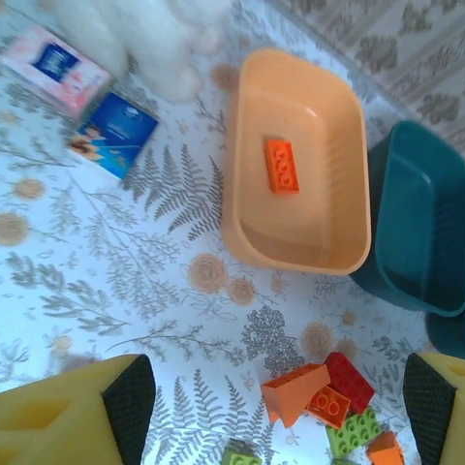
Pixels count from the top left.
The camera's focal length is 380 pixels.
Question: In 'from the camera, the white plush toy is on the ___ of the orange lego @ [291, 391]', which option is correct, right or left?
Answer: left

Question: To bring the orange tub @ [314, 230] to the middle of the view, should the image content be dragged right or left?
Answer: left

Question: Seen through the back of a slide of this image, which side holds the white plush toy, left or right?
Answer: right

